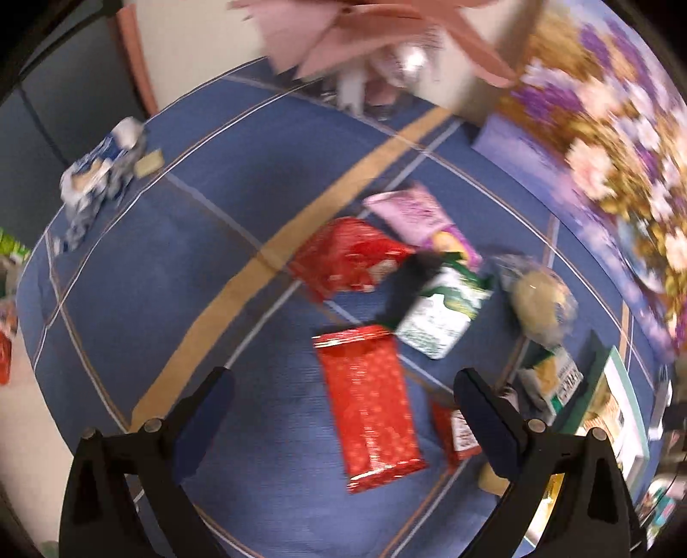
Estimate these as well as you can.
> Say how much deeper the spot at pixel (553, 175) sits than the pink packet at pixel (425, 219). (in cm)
4 cm.
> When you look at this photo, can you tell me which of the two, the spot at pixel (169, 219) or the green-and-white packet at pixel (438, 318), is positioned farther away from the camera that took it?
The spot at pixel (169, 219).
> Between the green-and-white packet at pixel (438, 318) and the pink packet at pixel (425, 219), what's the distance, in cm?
8 cm.
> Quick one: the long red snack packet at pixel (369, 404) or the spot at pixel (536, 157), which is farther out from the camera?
The spot at pixel (536, 157).
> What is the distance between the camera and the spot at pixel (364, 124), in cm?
29 cm.
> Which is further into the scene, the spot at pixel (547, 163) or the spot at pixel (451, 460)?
The spot at pixel (547, 163).
